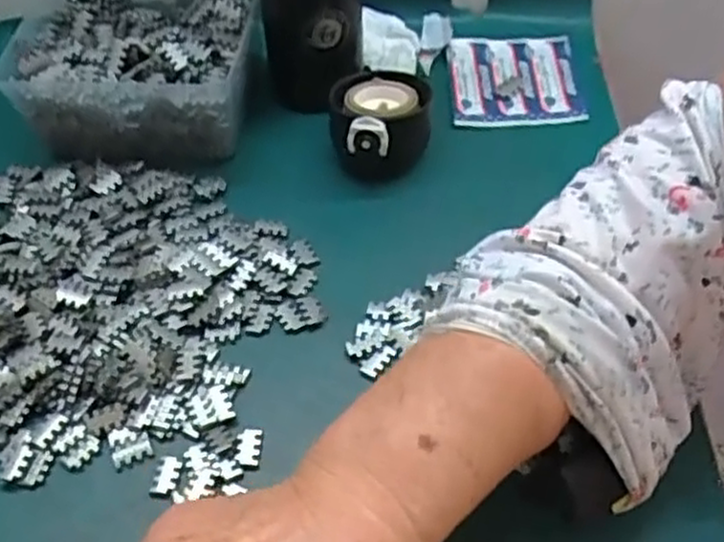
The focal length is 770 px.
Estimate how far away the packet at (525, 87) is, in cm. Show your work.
Edges: (450, 81), (575, 81)
Real span ~ 8.5 cm
Apparent span = 575 - 450 = 125 px
Depth = focal length * real span / apparent span = 770 * 8.5 / 125 = 52.4 cm
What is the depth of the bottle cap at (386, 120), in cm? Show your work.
Edges: (380, 71), (380, 182)
Real span ~ 6.8 cm
Apparent span = 182 - 71 = 111 px
Depth = focal length * real span / apparent span = 770 * 6.8 / 111 = 47.2 cm
